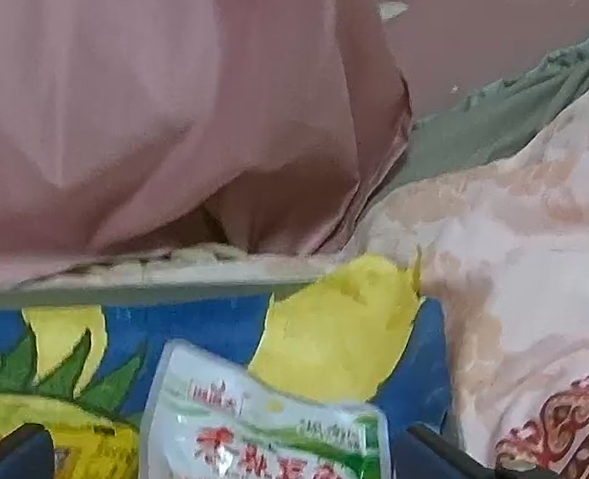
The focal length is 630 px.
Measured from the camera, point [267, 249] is 0.56 meters away.
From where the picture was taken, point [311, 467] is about 0.22 meters away.
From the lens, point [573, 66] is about 0.63 meters away.
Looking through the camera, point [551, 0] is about 0.63 meters away.
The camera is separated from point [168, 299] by 0.36 meters.
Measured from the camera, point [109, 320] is 0.36 meters away.
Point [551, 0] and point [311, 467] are 0.60 meters apart.
